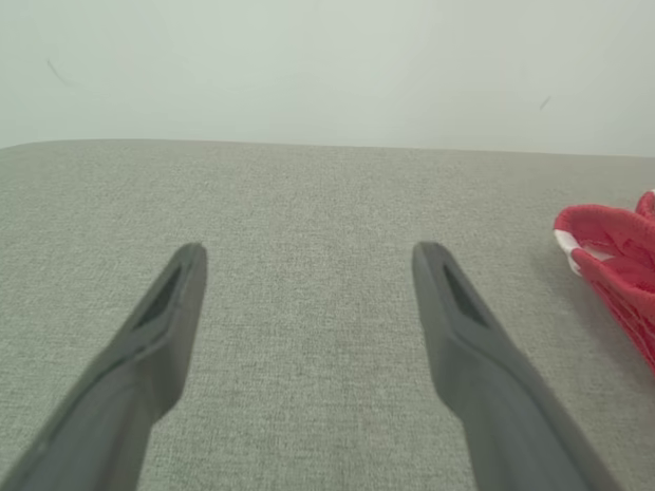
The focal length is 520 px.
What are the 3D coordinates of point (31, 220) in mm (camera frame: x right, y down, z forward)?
(-205, -18, 344)

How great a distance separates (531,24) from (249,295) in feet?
1.666

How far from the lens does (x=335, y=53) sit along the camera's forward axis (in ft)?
2.009

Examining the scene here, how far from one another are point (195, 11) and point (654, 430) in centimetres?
58.8

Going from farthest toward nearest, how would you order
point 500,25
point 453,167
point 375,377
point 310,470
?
point 500,25 > point 453,167 > point 375,377 > point 310,470

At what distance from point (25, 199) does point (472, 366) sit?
0.389m

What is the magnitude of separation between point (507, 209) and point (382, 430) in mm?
208

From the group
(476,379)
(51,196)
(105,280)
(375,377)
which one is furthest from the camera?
(51,196)

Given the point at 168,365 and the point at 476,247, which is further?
the point at 476,247

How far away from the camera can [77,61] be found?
616 mm

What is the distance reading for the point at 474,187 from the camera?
1.294 feet

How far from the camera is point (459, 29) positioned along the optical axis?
598mm

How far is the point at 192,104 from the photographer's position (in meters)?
0.642

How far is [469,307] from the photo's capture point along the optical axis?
92 millimetres

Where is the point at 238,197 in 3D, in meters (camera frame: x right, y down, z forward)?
(-0.065, -0.034, 0.369)

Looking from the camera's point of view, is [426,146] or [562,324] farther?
[426,146]

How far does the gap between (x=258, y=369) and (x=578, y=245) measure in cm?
18.0

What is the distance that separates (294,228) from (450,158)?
0.190 metres

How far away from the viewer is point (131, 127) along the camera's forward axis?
0.658m

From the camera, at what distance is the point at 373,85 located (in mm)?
630

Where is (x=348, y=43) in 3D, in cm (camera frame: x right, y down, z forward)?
(2.4, -23.9, 60.6)

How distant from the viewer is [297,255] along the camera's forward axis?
1.009ft

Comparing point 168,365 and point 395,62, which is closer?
point 168,365
